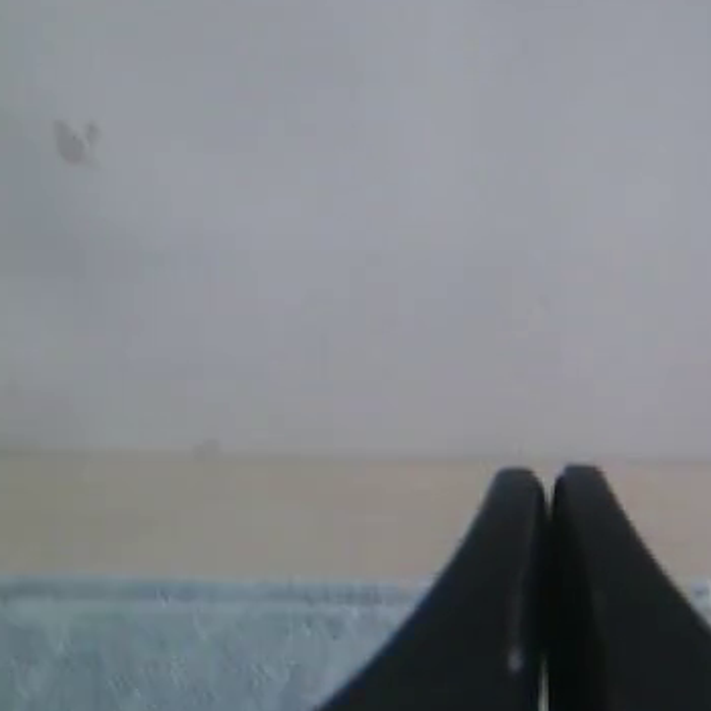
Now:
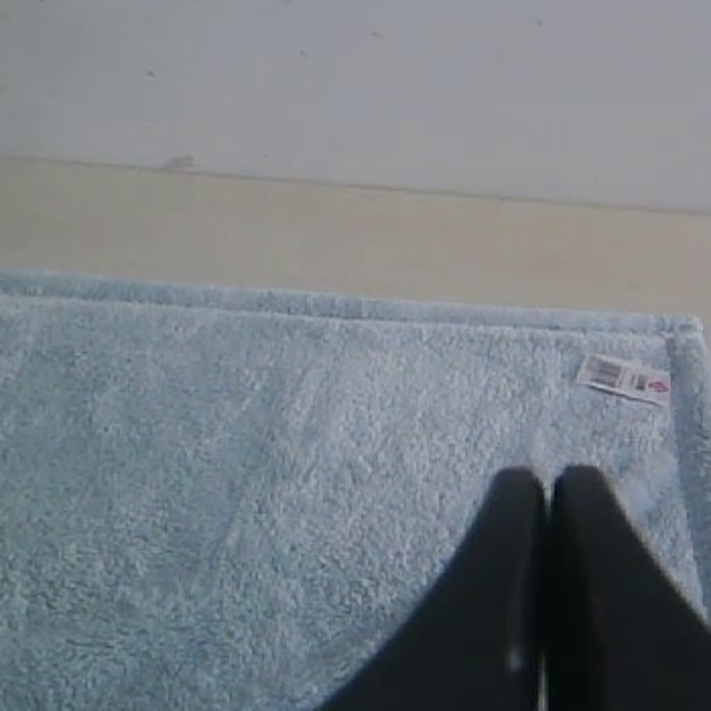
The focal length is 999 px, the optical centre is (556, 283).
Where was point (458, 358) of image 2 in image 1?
hidden
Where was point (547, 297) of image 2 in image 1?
hidden
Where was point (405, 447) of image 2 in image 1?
out of view
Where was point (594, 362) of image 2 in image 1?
hidden
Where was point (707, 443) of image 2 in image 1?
out of view
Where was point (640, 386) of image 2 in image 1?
hidden
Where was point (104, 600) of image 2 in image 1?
out of view
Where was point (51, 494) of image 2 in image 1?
out of view
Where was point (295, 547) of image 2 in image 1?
out of view
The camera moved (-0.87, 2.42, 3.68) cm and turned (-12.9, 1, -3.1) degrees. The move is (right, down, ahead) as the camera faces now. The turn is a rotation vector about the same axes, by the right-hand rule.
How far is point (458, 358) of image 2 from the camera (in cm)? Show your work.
In image 1: hidden, so can't triangulate
Depth by eye ≈ 51.7 cm
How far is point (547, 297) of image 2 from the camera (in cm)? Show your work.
In image 1: hidden, so can't triangulate
Depth by eye ≈ 58.3 cm
